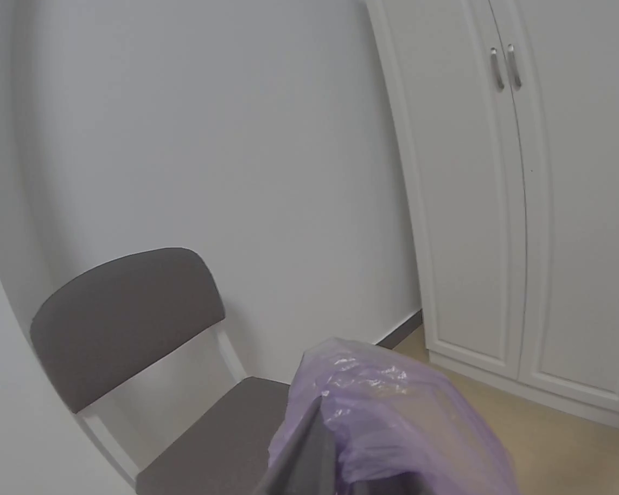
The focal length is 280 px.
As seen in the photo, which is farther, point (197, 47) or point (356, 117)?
point (356, 117)

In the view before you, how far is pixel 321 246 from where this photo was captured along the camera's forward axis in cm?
100.9

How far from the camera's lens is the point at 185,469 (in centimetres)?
40.5

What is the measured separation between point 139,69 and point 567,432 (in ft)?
5.418

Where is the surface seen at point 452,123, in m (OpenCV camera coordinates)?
(0.406, -0.363, 0.711)

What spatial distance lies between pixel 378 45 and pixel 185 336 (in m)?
1.024

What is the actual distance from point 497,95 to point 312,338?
3.188 feet

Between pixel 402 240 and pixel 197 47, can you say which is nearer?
pixel 197 47

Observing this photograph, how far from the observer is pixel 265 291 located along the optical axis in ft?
2.942

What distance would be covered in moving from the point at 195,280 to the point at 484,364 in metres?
0.982

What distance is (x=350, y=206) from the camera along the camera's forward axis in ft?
3.507

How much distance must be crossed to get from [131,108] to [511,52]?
970mm

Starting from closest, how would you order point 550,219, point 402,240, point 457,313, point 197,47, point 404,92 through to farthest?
point 550,219, point 197,47, point 404,92, point 457,313, point 402,240

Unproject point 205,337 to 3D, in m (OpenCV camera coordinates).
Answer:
(-0.308, 0.263, 0.788)

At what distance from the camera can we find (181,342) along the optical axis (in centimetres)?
54.7

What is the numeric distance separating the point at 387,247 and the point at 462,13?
911 mm

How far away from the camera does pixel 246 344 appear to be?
87.0cm

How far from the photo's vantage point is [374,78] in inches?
42.82

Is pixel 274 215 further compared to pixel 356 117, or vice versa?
pixel 356 117

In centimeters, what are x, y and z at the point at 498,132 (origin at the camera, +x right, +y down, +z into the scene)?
(48.9, -30.7, 60.7)

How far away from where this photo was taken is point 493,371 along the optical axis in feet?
2.723

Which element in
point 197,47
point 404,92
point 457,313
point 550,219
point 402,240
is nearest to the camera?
point 550,219

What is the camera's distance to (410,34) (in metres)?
0.698
